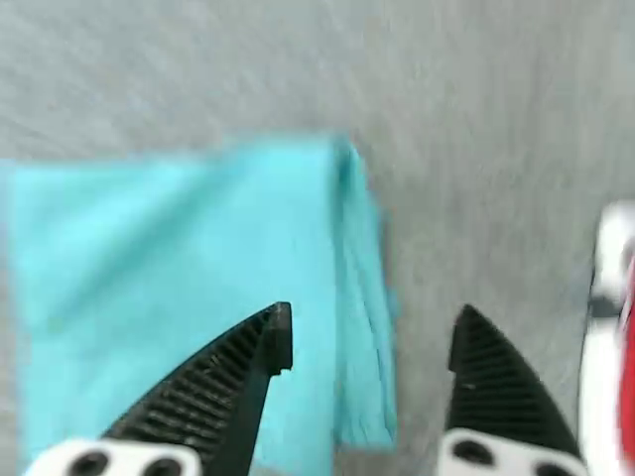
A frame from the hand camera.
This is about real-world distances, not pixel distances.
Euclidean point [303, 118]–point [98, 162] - 10.1 cm
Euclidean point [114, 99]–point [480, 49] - 18.7 cm
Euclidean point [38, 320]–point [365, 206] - 17.0 cm
